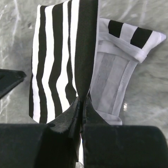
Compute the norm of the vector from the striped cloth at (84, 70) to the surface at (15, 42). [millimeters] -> 248 mm.
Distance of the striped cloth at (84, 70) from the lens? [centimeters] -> 13.2 cm.
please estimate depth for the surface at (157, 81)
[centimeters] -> 19.3 cm.
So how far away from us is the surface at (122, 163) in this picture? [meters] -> 0.028 m.
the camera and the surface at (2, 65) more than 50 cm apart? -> No.
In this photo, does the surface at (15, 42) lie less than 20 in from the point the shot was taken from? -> Yes.
